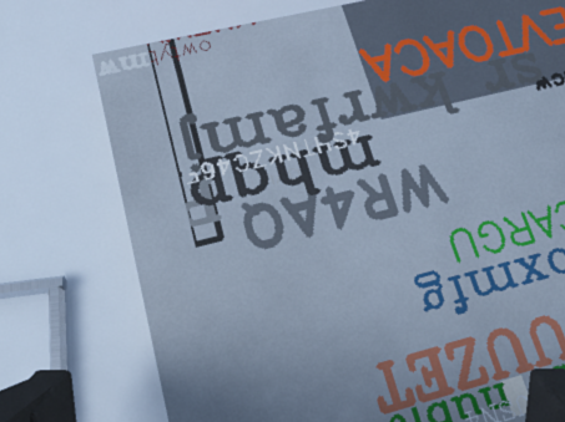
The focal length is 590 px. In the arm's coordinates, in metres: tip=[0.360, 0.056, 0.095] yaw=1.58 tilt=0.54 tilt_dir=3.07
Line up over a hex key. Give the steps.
Hex key: at (54, 319)
Spot straight below the gripper: (299, 406)
Error right in the picture ≈ -0.068 m
Error up in the picture ≈ 0.024 m
Picture right, in the arm's axes = (cos(yaw), sin(yaw)) = (cos(1.58), sin(1.58)) = (-0.009, 1.000)
Picture up, in the arm's axes = (-sin(yaw), cos(yaw)) = (-1.000, -0.009)
Move = error right · picture right + error up · picture up = -0.068 · (-0.009, 1.000) + 0.024 · (-1.000, -0.009) = (-0.023, -0.068) m
New position = tip + move = (0.360, 0.056) + (-0.023, -0.068) = (0.337, -0.012) m
Length of the move = √((-0.023)² + (-0.068)²) = 0.072 m
Already lined up (within 0.02 m)? 0.072 ≥ 0.02, so no
